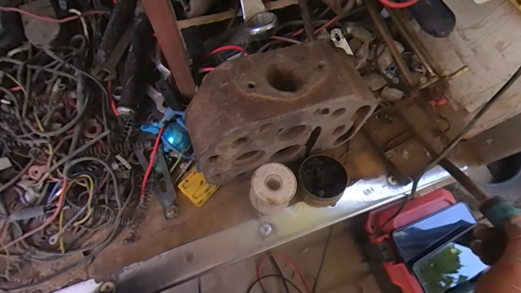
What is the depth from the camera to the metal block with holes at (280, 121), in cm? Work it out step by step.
Edge pixels: (189, 134), (362, 77)
Real size across the line of sight ≈ 21.1 cm
Size in the image = sqrt((362 - 189)^2 + (134 - 77)^2) = 182 px
Focal length ≈ 270 px
Depth = focal length * real size / size in the image = 270 * 21.1 / 182 = 31.3 cm
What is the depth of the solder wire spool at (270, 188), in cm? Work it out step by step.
Edge pixels: (271, 162), (271, 215)
Real size across the line of sight ≈ 6.8 cm
Size in the image = 215 - 162 = 53 px
Depth = focal length * real size / size in the image = 270 * 6.8 / 53 = 34.6 cm
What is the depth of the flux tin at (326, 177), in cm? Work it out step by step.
Edge pixels: (323, 154), (323, 207)
Real size across the line of sight ≈ 7.3 cm
Size in the image = 207 - 154 = 53 px
Depth = focal length * real size / size in the image = 270 * 7.3 / 53 = 37.2 cm
